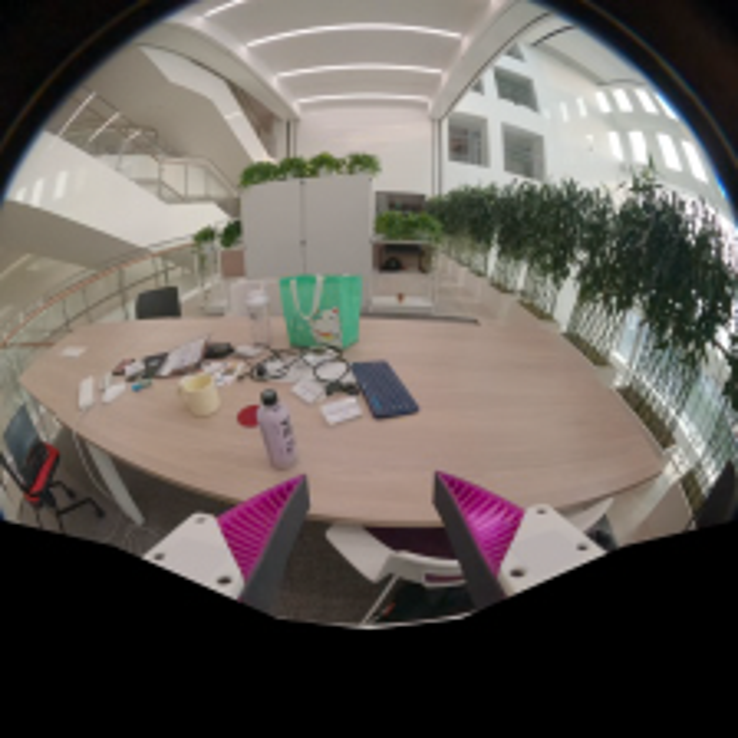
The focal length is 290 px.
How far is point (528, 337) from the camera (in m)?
1.253
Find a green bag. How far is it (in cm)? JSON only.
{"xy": [317, 308], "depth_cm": 97.9}
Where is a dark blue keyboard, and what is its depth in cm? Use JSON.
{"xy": [387, 397], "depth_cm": 78.7}
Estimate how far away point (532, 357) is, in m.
1.062
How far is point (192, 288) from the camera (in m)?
4.879
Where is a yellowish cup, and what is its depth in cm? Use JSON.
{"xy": [202, 397], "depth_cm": 67.1}
